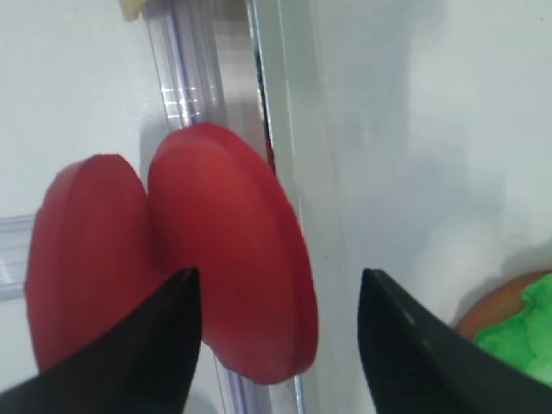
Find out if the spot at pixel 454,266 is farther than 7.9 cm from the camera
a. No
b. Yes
b

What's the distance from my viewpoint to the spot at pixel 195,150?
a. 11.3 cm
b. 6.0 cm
a

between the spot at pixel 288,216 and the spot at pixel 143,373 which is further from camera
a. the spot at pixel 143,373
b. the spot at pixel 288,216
b

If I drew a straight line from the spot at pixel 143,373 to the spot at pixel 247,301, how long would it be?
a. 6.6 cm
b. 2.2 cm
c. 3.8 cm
c

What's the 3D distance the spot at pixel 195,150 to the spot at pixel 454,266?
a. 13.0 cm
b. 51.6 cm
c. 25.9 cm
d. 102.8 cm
a

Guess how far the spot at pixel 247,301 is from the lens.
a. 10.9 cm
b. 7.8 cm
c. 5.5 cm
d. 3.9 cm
a

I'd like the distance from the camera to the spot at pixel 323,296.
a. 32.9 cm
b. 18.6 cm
b

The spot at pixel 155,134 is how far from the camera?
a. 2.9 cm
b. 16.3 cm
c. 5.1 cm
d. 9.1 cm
b

